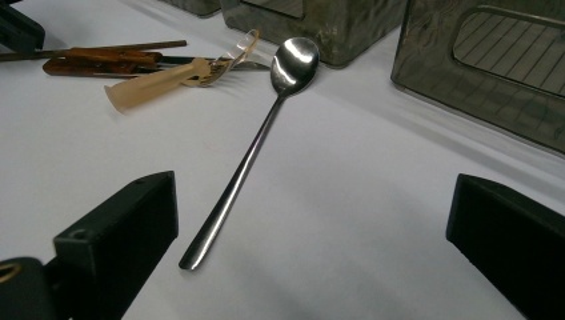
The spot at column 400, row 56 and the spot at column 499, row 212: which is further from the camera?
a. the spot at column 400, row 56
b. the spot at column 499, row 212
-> a
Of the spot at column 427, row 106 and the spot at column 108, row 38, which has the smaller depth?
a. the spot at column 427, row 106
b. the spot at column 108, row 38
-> a
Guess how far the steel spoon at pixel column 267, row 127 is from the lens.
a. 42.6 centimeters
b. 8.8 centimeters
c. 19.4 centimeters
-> c
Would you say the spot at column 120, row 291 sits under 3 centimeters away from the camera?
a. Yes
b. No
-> b
